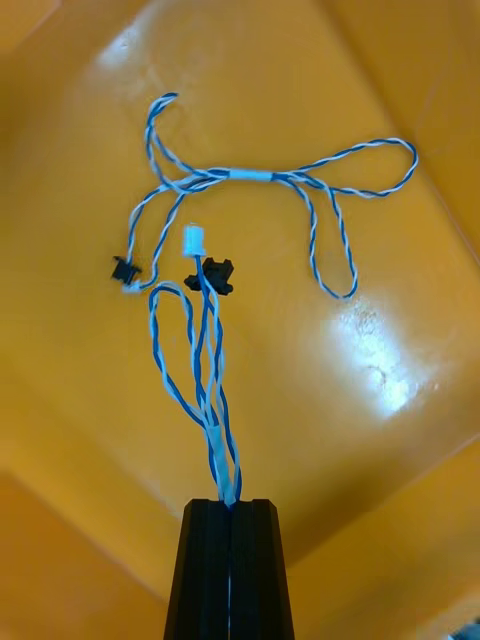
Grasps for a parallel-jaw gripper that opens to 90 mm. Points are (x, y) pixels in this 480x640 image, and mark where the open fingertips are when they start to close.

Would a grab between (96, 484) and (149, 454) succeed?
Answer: No

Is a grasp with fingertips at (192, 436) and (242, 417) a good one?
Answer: Yes

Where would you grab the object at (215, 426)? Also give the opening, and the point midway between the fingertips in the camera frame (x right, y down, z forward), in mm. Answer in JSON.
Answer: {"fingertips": [[182, 434], [236, 400]], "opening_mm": 28, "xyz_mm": [-9, 42, 169]}

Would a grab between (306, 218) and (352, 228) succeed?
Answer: Yes

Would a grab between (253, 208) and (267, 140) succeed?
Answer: Yes

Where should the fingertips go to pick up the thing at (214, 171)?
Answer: [[248, 208], [267, 140]]

